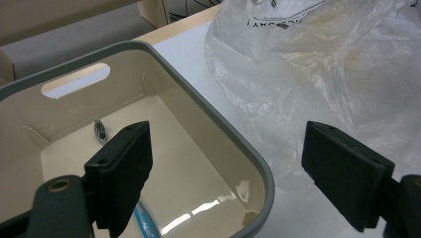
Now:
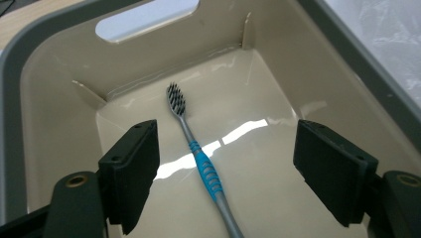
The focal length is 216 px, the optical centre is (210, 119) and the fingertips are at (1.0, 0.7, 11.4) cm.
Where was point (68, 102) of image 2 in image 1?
[17, 140]
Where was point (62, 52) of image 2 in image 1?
[17, 106]
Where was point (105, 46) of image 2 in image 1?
[48, 101]
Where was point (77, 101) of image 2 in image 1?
[26, 141]
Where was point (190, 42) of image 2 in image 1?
[109, 95]
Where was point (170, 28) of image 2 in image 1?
[93, 86]
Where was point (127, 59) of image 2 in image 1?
[65, 109]
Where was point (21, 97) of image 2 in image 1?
out of view
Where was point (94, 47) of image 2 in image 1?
[41, 102]
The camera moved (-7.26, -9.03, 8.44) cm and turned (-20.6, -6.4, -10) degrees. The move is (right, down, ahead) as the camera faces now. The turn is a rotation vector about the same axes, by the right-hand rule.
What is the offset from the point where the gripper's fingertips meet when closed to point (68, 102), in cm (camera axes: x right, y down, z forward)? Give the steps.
Same point in image 1: (17, 140)
Lens distortion: small
With the camera's turn undone = (17, 140) rotated by (20.6, 6.4, 10) degrees = (53, 31)
Parallax in y = 31 - 102 = -71 px
Pixels from centre = 31 - 119 = -88 px
Depth = (focal length × move down - pixels from centre × move ahead) / parallax = (216 × (-9.03) - (-88) × 8.44) / (-71) = (-1950.48 - (-742.72)) / (-71) = -1207.76 / (-71) = 17.0 cm
Right of the camera = (x - centre x) × depth / focal length = (68 - 210) × 17.0 / 216 = -11.2 cm
Down from the camera = (y - centre y) × depth / focal length = (102 - 119) × 17.0 / 216 = -1.3 cm
From the fingertips = (right, down, depth) - fingertips = (-11.2, -1.3, 17.0) - (1.0, 0.7, 11.4) = (-12.2, -2.0, 5.6) cm
Would closing now pinch that exact spot? no
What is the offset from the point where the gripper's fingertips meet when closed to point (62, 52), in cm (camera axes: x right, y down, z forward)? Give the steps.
Same point in image 1: (17, 106)
Lens distortion: small
With the camera's turn undone = (17, 106) rotated by (20.6, 6.4, 10) degrees = (50, -6)
Parallax in y = -6 - 52 = -58 px
Pixels from centre = -6 - 119 = -125 px
Depth = (focal length × move down - pixels from centre × move ahead) / parallax = (216 × (-9.03) - (-125) × 8.44) / (-58) = (-1950.48 - (-1055)) / (-58) = -895.48 / (-58) = 15.4 cm
Right of the camera = (x - centre x) × depth / focal length = (62 - 210) × 15.4 / 216 = -10.6 cm
Down from the camera = (y - centre y) × depth / focal length = (52 - 119) × 15.4 / 216 = -4.8 cm
From the fingertips = (right, down, depth) - fingertips = (-10.6, -4.8, 15.4) - (1.0, 0.7, 11.4) = (-11.6, -5.5, 4.0) cm
Would closing now pinch that exact spot? no
